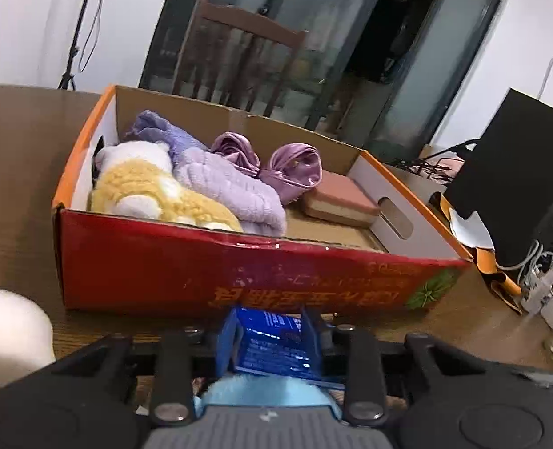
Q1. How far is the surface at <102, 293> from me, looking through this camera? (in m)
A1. Approx. 0.154 meters

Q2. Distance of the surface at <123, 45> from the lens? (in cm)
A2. Approx. 137.9 centimeters

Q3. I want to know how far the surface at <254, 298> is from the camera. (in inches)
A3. Approx. 7.6 inches

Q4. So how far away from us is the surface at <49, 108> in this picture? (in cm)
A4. Approx. 33.8 centimeters

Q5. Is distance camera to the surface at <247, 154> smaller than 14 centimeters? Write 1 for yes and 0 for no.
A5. 0

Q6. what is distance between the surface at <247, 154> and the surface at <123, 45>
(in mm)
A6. Approx. 1550 millimeters

